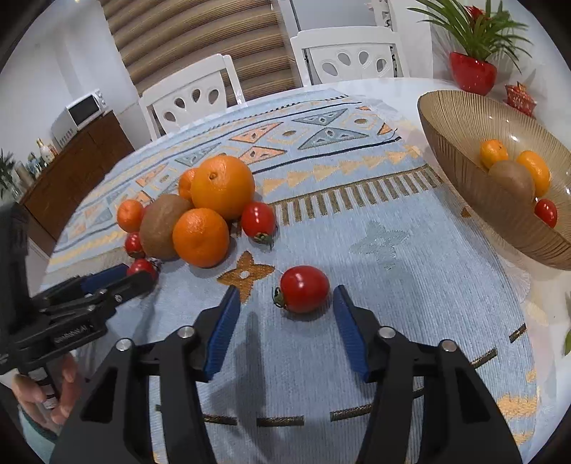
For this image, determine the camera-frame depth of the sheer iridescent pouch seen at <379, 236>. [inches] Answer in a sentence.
I'd need a view that shows the sheer iridescent pouch, and this one doesn't.
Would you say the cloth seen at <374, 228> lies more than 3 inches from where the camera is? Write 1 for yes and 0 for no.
1
